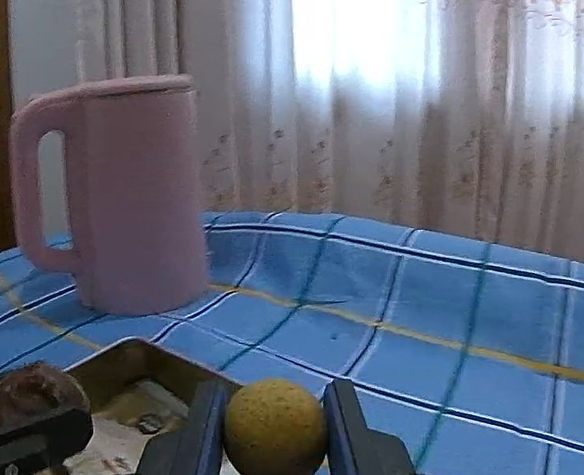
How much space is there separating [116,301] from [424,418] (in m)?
0.29

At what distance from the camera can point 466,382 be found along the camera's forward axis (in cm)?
32.9

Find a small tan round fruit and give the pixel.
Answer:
[277,434]

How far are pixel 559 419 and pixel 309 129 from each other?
3.252 ft

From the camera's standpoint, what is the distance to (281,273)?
47.8cm

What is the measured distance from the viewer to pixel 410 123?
1313 mm

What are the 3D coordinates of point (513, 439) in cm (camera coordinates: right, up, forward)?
(14.2, -12.5, 26.7)

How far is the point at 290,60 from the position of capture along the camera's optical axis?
106.5 cm

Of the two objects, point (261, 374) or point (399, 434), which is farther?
point (261, 374)

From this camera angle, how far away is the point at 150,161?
1.336 ft

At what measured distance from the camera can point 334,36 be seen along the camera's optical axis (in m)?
1.15

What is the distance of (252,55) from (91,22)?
373 millimetres

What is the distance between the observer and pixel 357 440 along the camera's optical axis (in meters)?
0.09

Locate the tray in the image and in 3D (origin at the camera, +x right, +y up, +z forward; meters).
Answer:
(146, 357), at (-0.097, -0.079, 0.308)

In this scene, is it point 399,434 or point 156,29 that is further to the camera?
point 156,29

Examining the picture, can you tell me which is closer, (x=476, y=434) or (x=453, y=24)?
(x=476, y=434)

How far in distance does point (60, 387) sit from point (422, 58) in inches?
52.73

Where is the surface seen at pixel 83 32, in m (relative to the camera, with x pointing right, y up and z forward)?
(-0.401, 0.409, 0.837)

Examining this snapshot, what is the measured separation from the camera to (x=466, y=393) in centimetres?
31.7
